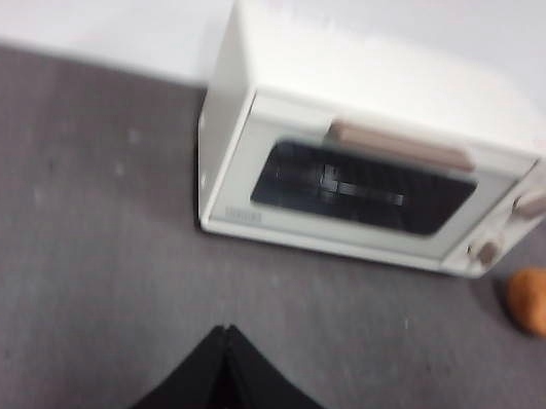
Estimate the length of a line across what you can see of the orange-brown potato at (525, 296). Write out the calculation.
Real span ≈ 7.5 cm
Edge pixels: (525, 268), (525, 328)
Span in the image = 328 − 268 = 60 px
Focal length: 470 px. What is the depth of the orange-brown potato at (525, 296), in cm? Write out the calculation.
Distance from the camera = focal length × real span ÷ span in the image = 470 × 7.5 ÷ 60 = 58.8 cm
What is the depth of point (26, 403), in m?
0.351
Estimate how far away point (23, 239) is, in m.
0.448
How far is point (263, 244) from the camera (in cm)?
54.5
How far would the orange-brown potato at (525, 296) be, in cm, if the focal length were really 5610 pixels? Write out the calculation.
Distance from the camera = focal length × real span ÷ span in the image = 5610 × 7.5 ÷ 60 = 701.2 cm
